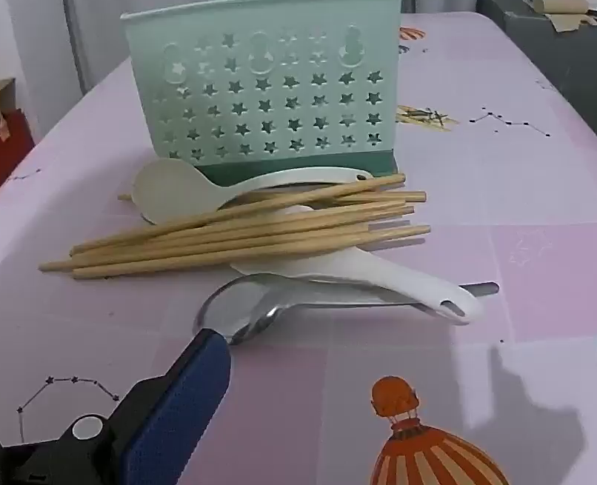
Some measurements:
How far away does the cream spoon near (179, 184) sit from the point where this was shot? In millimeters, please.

~315 mm.

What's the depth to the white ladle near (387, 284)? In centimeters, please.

~23.6 cm.

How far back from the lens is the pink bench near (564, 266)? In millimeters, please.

~247 mm.

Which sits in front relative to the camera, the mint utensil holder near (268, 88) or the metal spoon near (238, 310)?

The metal spoon.

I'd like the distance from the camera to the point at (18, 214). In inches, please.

~13.8 in.

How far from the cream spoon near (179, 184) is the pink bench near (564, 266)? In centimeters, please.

~26.4 cm.

